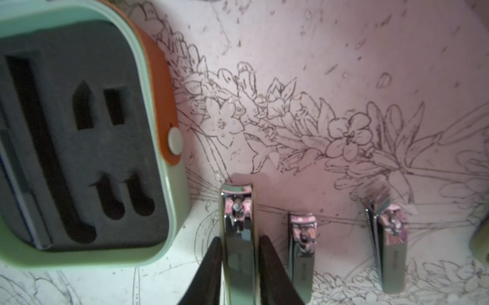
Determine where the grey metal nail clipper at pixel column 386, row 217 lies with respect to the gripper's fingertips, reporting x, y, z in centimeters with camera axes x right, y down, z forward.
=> (6.6, -2.1, -1.7)
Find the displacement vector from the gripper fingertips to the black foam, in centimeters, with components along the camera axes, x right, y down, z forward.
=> (-7.4, -6.2, -2.0)
